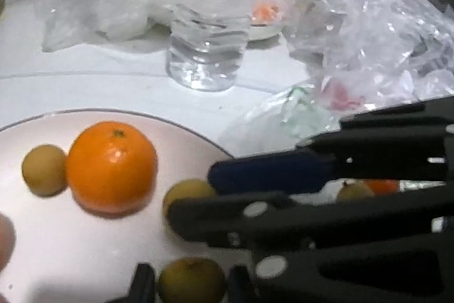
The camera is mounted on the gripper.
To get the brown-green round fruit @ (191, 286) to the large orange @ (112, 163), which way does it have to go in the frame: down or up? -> up
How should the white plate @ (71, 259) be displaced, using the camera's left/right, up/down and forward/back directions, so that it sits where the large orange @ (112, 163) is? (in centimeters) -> right by 2.1 cm / up by 4.2 cm / back by 0.5 cm
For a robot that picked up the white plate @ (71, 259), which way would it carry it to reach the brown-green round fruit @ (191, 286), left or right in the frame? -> right
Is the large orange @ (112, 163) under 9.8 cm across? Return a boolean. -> true
